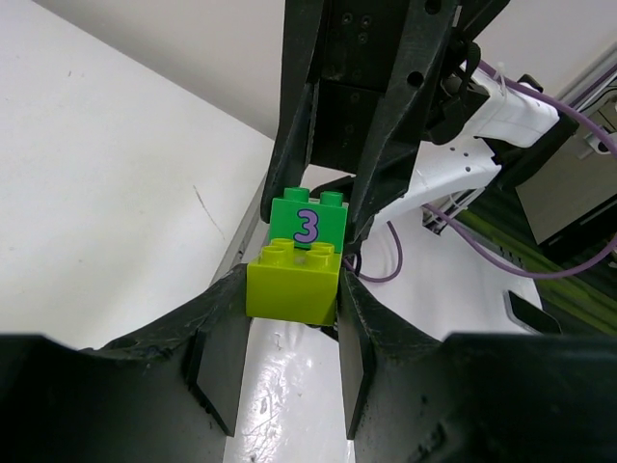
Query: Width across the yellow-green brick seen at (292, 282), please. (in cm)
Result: Best guess: 3.1 centimetres.
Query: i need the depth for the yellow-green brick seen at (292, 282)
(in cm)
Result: About 12.9 centimetres from the camera.
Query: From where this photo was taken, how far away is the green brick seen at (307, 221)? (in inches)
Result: Its depth is about 6.2 inches.
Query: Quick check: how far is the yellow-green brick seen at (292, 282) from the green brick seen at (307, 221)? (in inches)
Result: ~1.4 inches
